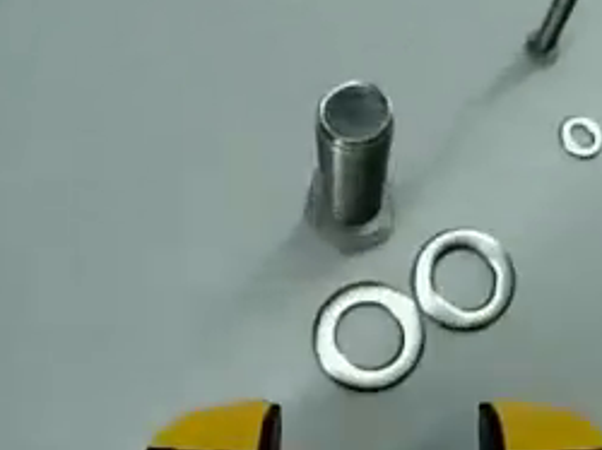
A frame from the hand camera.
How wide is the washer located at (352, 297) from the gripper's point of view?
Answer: 3.6 centimeters.
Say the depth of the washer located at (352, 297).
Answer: 16.8 centimeters.
